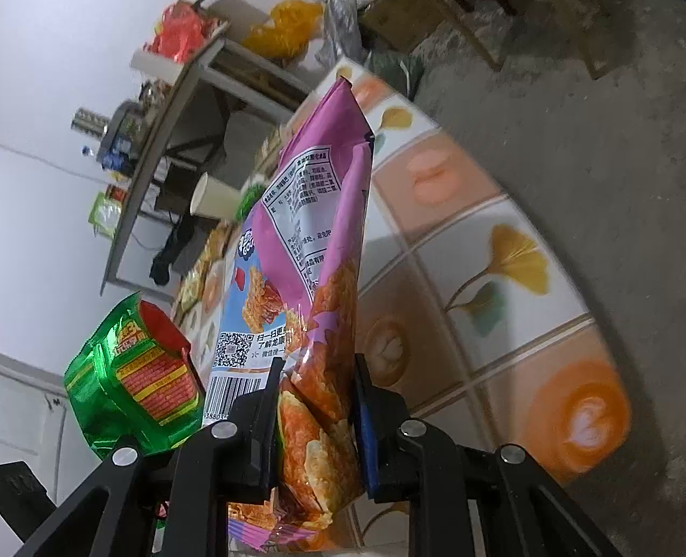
1. Checking: how far is the point at column 491, row 414 from my camera right now?
~5.0 in
2. Compare the depth of the point at column 536, row 110 and the point at column 250, row 161; which is closer to the camera?
the point at column 536, row 110
3. How much larger is the depth of the point at column 187, row 27 than that of the point at column 417, row 225?
~24.8 in
